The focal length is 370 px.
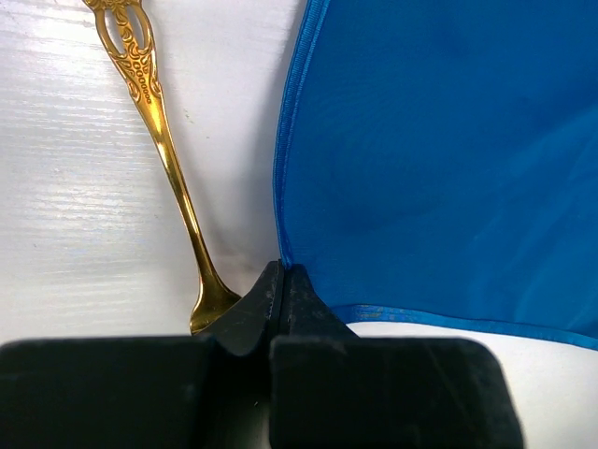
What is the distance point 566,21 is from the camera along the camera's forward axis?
14.7cm

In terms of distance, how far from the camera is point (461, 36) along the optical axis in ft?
0.466

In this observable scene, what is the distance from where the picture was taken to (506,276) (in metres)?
0.208

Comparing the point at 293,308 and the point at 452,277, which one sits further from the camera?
the point at 452,277

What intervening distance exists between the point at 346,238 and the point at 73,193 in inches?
4.48

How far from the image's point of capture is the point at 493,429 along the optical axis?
0.096 feet

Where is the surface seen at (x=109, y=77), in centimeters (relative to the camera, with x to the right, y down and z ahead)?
(-6.3, -5.0, 12.0)

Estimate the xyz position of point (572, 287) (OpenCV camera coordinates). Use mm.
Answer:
(168, 36, 224)

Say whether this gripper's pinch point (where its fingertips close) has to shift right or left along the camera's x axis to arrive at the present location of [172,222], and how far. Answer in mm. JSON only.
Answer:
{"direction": "left", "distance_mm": 46}

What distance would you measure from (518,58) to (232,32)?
0.385ft

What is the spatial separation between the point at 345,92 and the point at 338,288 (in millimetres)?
93

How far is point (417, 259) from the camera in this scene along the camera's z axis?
0.618 ft

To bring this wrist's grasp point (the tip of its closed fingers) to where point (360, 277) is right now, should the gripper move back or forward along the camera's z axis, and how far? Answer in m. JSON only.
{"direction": "forward", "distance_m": 0.036}

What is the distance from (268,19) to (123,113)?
0.059 m

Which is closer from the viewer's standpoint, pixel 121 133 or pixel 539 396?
pixel 121 133

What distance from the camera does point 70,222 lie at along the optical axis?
137 mm

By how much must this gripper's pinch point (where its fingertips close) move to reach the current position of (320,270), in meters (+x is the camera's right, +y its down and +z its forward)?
(0.015, 0.004, 0.028)

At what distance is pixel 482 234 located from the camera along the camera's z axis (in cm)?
19.0

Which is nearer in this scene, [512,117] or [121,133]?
[121,133]

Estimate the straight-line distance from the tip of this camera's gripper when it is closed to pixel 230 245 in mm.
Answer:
28

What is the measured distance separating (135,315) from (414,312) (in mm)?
144

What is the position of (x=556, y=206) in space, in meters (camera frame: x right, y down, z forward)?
(0.136, -0.013, 0.193)

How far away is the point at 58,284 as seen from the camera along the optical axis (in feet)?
0.484

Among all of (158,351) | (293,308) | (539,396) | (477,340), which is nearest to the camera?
(158,351)

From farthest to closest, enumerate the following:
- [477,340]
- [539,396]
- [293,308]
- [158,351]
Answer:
[539,396]
[477,340]
[293,308]
[158,351]

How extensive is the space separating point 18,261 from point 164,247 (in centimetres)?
5.4

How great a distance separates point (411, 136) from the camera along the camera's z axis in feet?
0.517
